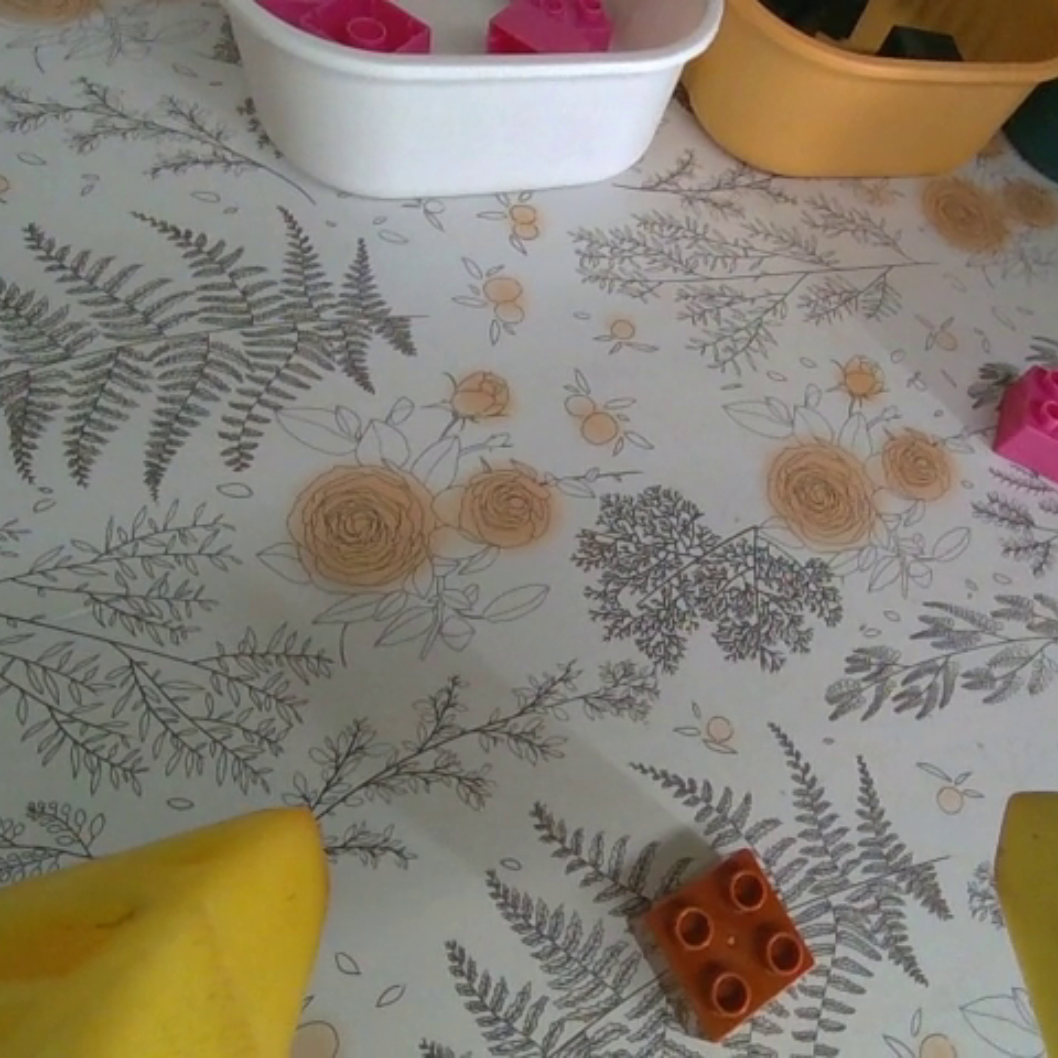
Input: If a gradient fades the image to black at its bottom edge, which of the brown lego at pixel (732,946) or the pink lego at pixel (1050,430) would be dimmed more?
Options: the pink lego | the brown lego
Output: the brown lego
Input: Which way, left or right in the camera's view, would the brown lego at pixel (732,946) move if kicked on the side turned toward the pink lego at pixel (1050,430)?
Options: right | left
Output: left
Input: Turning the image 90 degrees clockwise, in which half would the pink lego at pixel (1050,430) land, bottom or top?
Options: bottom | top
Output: bottom
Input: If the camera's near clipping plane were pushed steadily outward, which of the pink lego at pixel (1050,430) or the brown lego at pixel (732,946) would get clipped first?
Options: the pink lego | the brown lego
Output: the brown lego
